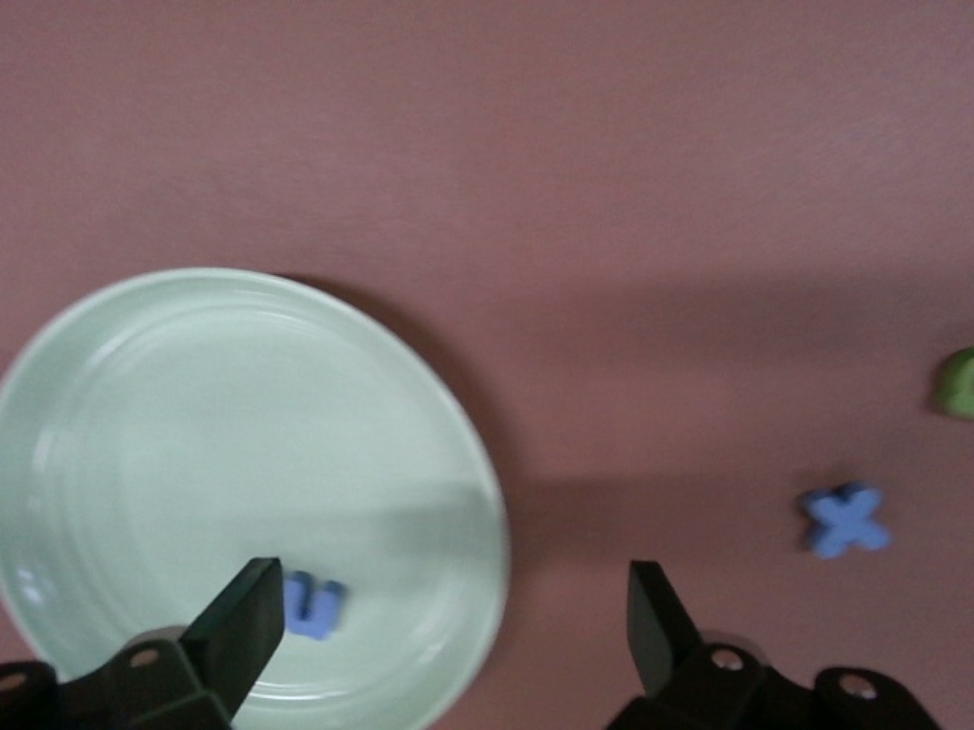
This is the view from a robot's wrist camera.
the plate at [204, 418] side relative to gripper (left/right) = left
Vertical end effector aim correction toward the plate at [204, 418] (wrist cam) = up
depth at the plate at [204, 418] (cm) = 23
